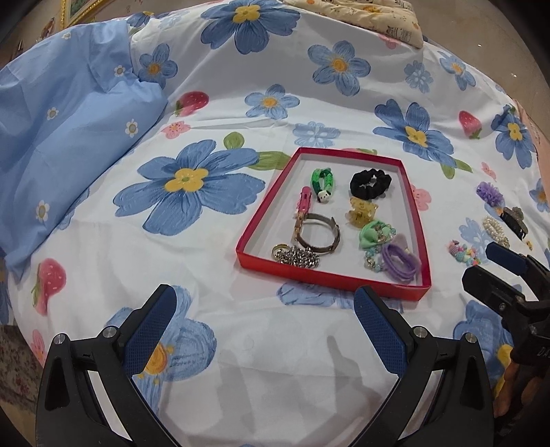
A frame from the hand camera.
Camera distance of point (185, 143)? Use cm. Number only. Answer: 45.7
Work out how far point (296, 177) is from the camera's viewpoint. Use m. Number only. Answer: 0.358
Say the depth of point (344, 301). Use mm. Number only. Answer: 190
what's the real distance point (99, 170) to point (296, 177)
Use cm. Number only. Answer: 45.0
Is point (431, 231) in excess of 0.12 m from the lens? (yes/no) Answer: yes
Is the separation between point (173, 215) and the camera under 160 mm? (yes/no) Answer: no
